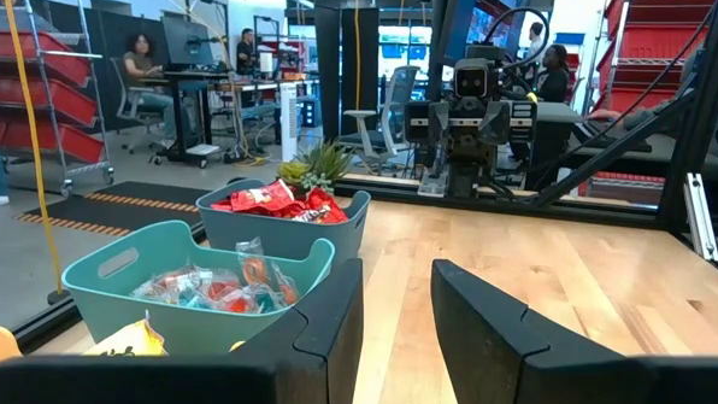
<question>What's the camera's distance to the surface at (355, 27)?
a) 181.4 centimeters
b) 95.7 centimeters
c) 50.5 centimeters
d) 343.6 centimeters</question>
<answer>d</answer>
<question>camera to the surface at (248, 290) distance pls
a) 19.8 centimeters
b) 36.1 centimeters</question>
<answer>b</answer>
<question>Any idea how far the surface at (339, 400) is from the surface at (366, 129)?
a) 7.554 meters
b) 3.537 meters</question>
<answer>b</answer>
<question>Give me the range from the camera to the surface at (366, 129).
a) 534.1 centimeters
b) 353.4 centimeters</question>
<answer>b</answer>
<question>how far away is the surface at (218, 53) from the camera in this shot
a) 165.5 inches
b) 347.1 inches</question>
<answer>a</answer>
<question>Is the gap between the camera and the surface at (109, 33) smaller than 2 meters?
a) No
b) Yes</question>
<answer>a</answer>
